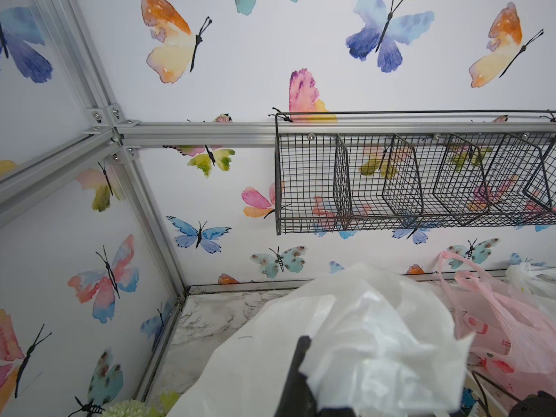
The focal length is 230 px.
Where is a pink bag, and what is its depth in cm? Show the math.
Pixel: (529, 351)
Edges: (501, 384), (550, 320)
Apparent span = √((550 - 501)² + (384 - 320)²) = 81 px
Actual span ≈ 13.7 cm
Depth = focal length × actual span / apparent span = 230 × 13.7 / 81 = 38.9 cm
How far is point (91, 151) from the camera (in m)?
0.373
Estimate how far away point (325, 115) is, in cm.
42.5
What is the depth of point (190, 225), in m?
0.539
